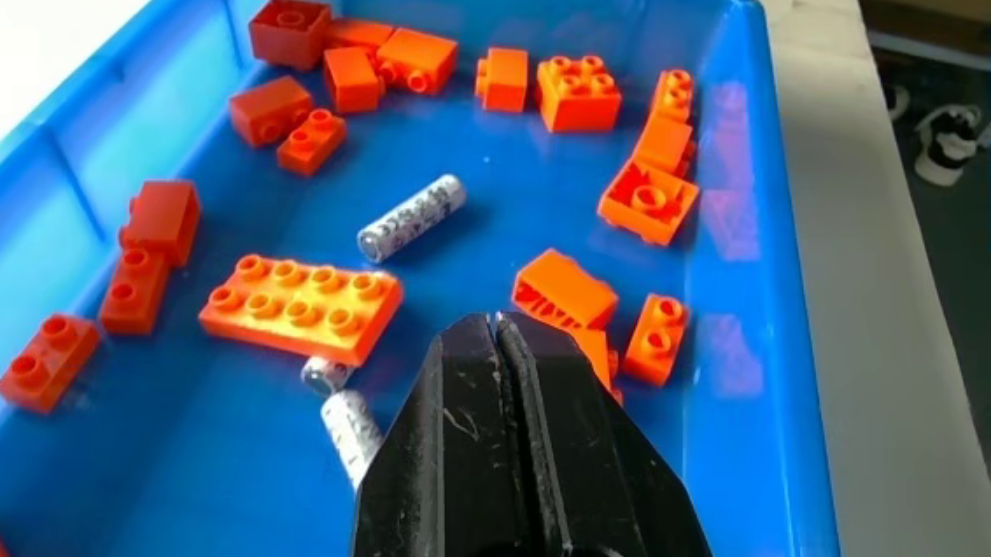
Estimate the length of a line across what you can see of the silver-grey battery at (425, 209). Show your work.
Real span ≈ 4.5 cm
Endpoints: (363, 251), (462, 185)
Span in the image = √((462 − 363)² + (251 − 185)²) = 119 px
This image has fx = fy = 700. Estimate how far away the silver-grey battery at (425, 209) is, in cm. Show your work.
Distance = focal length × real span / span in the image = 700 × 4.5 / 119 = 26.5 cm
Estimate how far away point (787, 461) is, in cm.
14.6
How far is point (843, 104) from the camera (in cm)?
34.0
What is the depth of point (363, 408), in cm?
20.2
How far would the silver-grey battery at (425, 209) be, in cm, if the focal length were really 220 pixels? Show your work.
Distance = focal length × real span / span in the image = 220 × 4.5 / 119 = 8.3 cm
